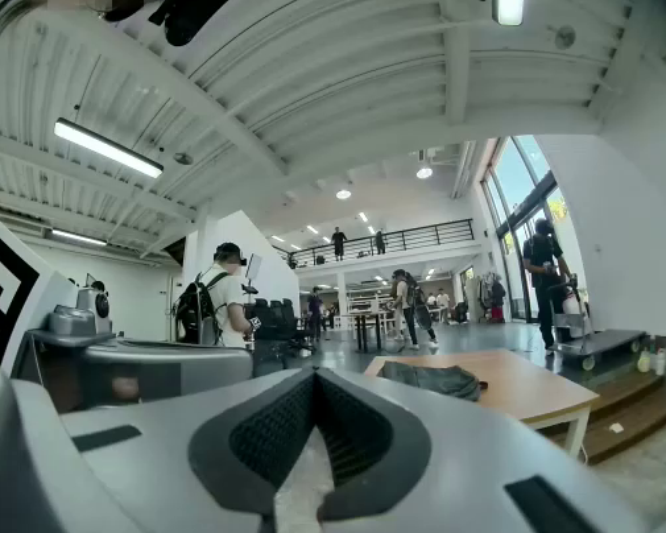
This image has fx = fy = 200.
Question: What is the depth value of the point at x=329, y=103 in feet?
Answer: 5ft

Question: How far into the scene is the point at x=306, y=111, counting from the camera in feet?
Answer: 5ft

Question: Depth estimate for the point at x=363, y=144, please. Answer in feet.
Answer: 6ft

